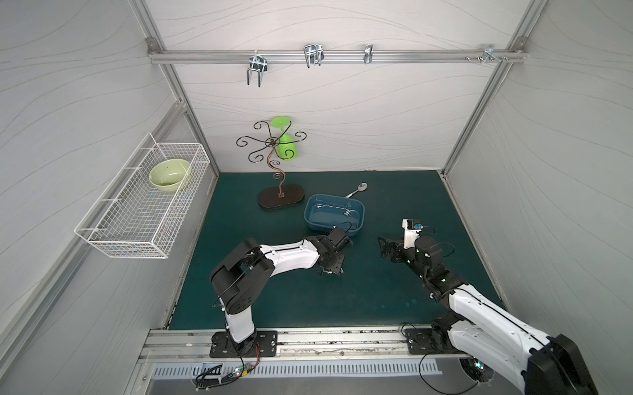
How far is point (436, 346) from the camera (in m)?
0.719
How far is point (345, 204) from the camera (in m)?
1.084
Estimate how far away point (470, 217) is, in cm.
111.6
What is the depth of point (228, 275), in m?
0.490
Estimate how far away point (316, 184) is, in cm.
117.5
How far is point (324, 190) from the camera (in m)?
1.157
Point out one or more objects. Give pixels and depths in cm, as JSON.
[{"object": "white slotted cable duct", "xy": [401, 368], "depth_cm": 71.5}, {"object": "aluminium base rail", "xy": [295, 344], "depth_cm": 76.1}, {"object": "green plastic goblet", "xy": [287, 150], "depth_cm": 84.6}, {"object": "black cable at right base", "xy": [426, 355], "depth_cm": 68.0}, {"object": "metal spoon", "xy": [362, 186], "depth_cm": 116.2}, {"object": "dark metal scroll cup stand", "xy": [272, 199], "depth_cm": 109.3}]
